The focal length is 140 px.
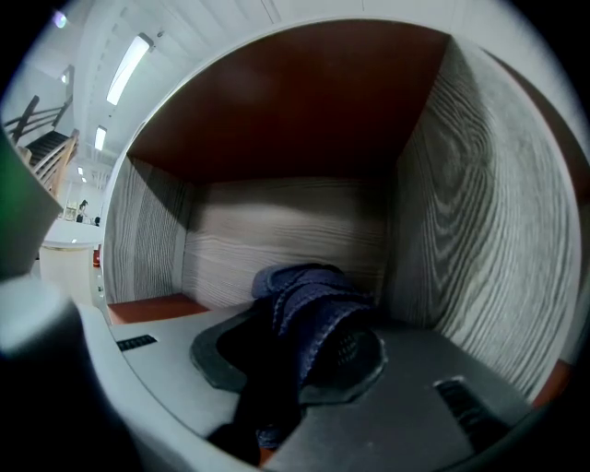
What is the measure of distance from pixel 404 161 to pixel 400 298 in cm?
9.6

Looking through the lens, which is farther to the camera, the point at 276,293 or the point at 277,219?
the point at 277,219

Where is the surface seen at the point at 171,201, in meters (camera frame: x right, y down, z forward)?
(-0.203, -0.051, 0.187)

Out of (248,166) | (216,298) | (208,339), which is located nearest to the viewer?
(208,339)

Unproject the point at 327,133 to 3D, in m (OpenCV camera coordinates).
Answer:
(0.026, -0.073, 0.089)

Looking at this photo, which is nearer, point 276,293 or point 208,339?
point 208,339

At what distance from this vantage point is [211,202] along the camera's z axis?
20.8 cm

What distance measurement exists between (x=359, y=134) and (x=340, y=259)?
0.11 m

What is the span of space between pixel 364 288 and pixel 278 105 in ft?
0.55

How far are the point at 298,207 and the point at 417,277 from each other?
0.13 m

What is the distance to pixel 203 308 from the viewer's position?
18.0cm

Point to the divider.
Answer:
(461,231)

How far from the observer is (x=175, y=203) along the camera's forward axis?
0.20 metres

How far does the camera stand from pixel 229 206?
0.19m

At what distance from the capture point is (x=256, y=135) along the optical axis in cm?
10.1

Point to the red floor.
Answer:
[152, 307]

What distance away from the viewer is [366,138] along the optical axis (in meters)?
0.09

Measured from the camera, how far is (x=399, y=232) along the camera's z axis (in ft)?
0.30

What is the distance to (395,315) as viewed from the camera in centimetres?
7.6

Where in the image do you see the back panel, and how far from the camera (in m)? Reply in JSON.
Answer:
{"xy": [277, 231], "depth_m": 0.164}
